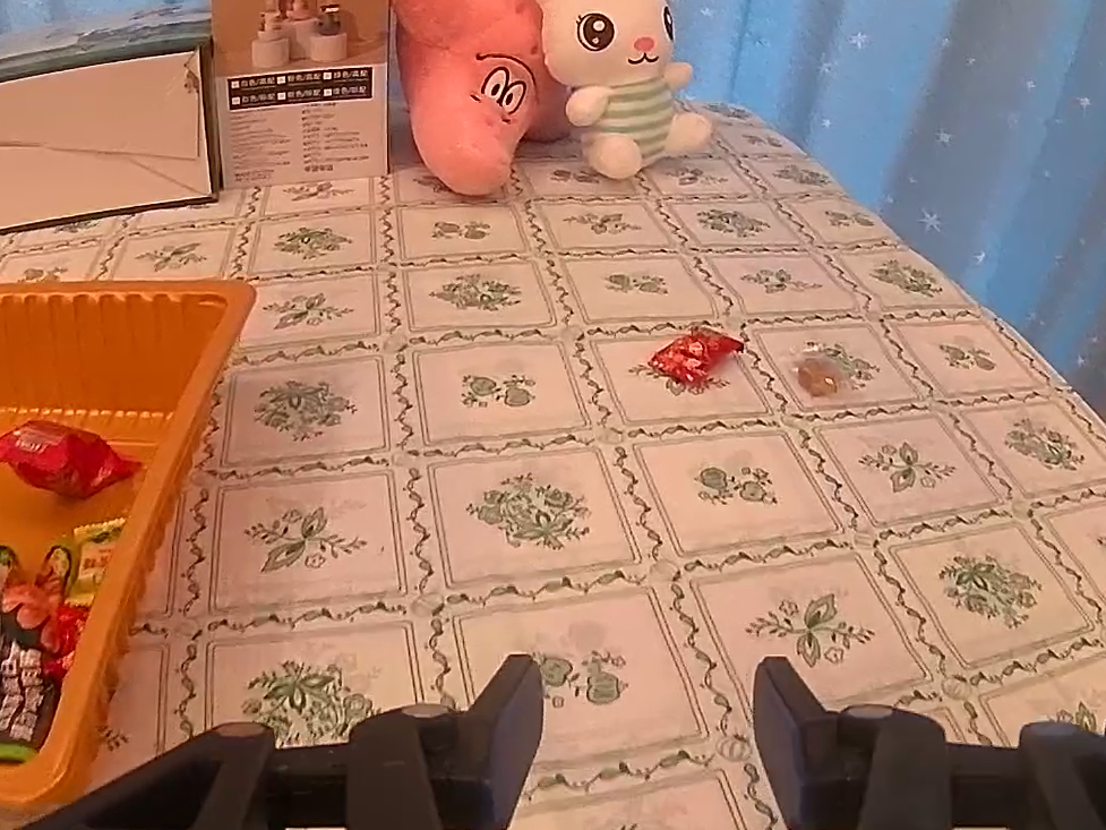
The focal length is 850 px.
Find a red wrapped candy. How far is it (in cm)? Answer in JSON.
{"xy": [697, 357], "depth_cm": 45.6}
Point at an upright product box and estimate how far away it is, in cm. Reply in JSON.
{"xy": [301, 60], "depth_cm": 52.1}
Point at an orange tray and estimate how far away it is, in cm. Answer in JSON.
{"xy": [211, 366], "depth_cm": 31.9}
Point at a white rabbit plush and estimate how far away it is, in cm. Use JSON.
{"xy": [618, 60], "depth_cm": 57.8}
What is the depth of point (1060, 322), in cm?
114.5
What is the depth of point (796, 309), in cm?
52.7
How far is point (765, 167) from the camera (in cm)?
70.5
